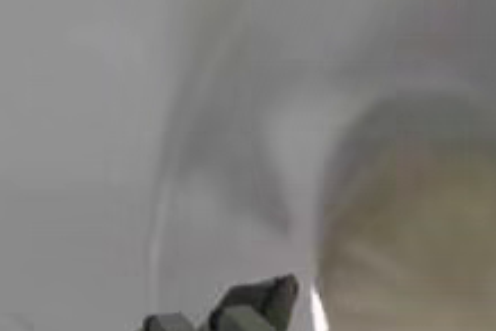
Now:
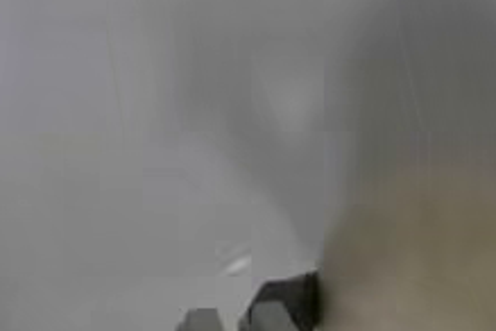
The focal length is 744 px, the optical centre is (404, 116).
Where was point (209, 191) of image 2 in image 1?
out of view
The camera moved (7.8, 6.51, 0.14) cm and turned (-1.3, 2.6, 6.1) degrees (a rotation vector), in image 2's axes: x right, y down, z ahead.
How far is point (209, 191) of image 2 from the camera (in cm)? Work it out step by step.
In image 1: out of view, so can't triangulate
Depth ≈ 25.9 cm
